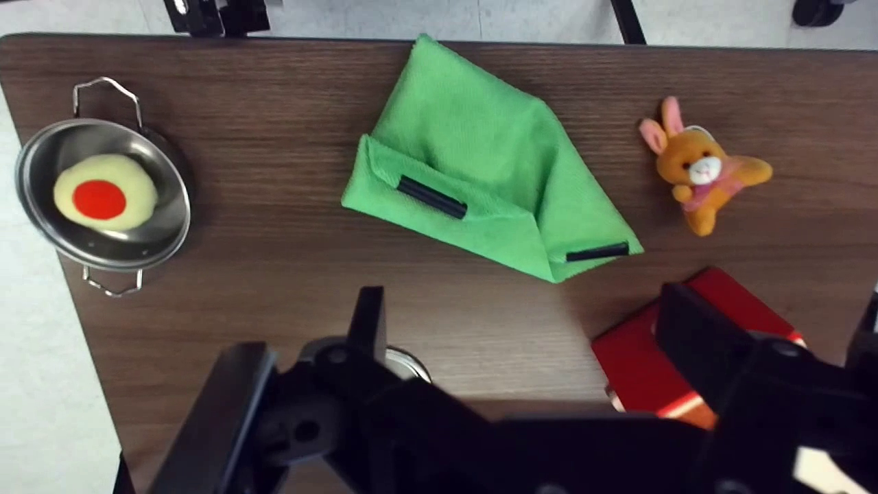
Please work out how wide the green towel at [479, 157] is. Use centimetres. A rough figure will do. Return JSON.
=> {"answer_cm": 10}
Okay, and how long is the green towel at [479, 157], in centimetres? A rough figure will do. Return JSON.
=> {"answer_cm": 19}
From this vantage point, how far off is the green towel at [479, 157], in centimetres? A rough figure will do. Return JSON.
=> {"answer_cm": 33}
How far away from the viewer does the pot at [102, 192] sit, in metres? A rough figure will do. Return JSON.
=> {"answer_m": 0.32}
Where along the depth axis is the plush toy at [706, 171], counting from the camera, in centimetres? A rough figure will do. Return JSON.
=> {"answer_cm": 30}
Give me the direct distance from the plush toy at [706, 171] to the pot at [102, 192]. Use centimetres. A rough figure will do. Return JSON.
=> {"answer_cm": 38}
